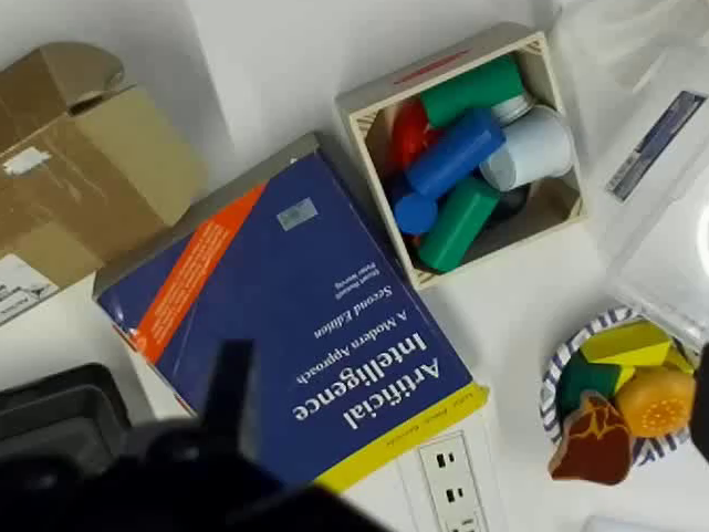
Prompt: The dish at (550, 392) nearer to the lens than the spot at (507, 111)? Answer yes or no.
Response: No.

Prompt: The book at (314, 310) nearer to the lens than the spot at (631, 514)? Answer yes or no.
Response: Yes.

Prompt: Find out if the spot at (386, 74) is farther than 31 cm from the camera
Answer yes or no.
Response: Yes.

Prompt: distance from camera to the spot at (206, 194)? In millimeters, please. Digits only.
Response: 559

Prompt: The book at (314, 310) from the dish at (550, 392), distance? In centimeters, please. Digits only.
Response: 20.0

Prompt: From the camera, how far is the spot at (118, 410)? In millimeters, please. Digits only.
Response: 589

